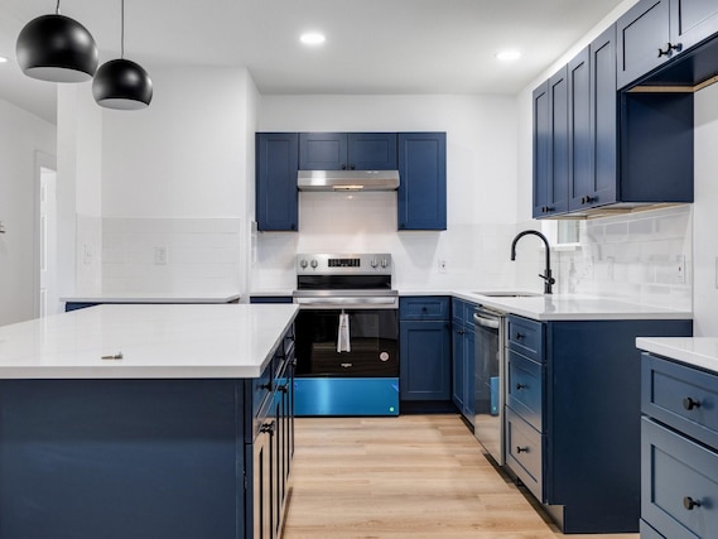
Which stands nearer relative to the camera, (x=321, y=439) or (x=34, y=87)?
(x=321, y=439)

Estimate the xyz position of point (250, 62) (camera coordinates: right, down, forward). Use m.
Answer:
(-0.77, -1.46, 3.80)

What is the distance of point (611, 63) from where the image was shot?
2394 millimetres

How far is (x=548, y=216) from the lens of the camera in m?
3.12

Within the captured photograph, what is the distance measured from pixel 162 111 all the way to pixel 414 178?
1967 mm

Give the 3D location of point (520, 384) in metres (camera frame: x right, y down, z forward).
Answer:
(0.77, 0.55, 2.60)

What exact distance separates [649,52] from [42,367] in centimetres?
228

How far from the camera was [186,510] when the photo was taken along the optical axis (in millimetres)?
1320

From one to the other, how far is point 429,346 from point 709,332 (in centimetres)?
202

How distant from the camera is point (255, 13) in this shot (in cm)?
305

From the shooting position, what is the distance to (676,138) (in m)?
2.37

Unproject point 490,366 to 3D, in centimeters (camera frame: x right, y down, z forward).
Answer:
(73, 54, 303)

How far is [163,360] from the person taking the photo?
1.27 metres

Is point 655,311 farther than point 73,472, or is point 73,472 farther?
point 655,311

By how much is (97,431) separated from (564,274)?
309cm

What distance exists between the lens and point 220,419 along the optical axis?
133 cm

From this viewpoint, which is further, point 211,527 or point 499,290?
point 499,290

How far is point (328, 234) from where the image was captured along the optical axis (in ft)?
14.8

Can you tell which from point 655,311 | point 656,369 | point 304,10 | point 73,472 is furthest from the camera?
point 304,10

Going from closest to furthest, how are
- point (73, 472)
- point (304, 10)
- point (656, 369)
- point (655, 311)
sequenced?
point (73, 472)
point (656, 369)
point (655, 311)
point (304, 10)

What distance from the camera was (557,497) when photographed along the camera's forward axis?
2313mm

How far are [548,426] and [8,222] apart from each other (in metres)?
4.63

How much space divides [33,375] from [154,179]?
2982 millimetres
